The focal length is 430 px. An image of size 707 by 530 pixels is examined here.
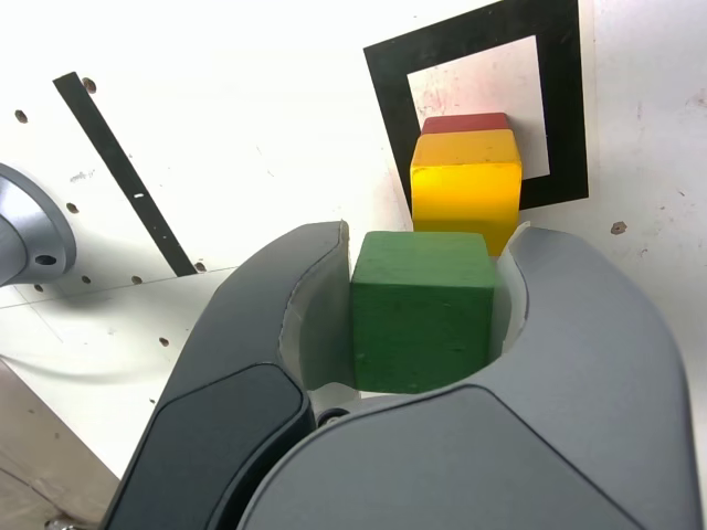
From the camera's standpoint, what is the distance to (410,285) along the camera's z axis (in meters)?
0.11

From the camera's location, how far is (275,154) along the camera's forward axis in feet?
0.85

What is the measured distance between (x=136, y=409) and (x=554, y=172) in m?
0.46

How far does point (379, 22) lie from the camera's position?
0.21m

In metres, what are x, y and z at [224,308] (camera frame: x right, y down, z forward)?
(-0.026, 0.009, 0.089)

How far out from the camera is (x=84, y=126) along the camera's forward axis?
27.6 centimetres

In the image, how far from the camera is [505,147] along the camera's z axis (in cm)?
15.9

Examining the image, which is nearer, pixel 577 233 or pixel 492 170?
pixel 492 170

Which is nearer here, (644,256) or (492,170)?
(492,170)

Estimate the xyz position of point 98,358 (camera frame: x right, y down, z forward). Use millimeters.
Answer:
(-246, 91, 419)

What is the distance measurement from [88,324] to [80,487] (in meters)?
2.85

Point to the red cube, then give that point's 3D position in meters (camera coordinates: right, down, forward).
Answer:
(465, 120), at (0.057, -0.072, 0.213)

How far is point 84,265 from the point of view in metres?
0.35

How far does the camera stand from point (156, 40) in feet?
0.77

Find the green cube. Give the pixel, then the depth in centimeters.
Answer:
[422, 311], 11.6 centimeters

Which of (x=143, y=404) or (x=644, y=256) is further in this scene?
(x=143, y=404)

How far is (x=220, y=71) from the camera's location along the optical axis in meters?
0.24

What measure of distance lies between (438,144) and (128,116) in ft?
0.66

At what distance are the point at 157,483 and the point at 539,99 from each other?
0.23 metres

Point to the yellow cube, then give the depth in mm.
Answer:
[465,191], 155 mm
